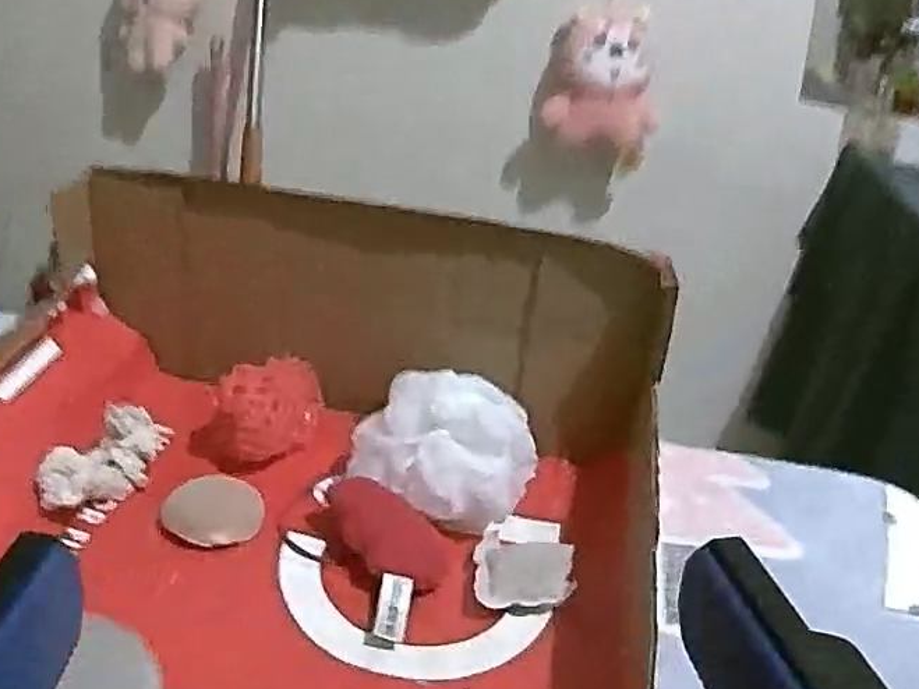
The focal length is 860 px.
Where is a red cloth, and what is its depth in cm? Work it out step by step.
Location: (378, 522)
Opposite edges: (333, 487), (443, 583)
Size in pixels = √((443 - 333)² + (583 - 487)²) = 146 px
Physical size ≈ 7.2 cm
Distance from the camera = focal length · physical size / size in pixels = 860 · 7.2 / 146 = 42.4 cm
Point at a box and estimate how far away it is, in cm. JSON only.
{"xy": [215, 276], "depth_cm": 51.9}
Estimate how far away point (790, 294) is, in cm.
140.2
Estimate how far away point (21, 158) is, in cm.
165.6
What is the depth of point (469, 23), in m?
1.34
